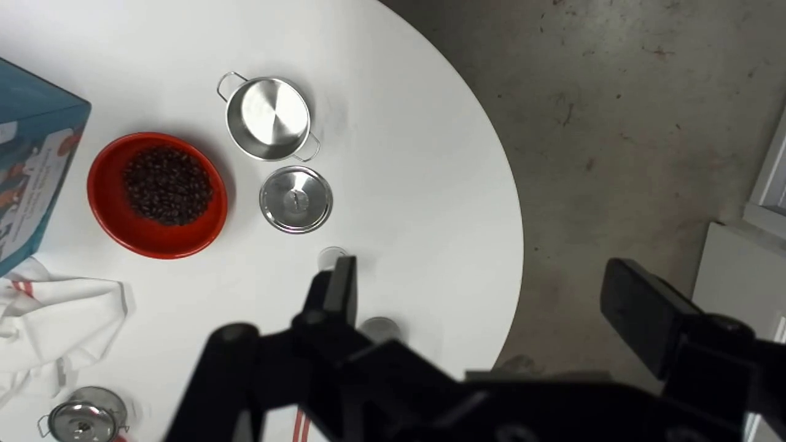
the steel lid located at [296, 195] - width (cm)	9.8
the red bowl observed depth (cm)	59.0
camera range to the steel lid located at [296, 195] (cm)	61.9
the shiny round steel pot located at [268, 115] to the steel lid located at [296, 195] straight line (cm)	11.1
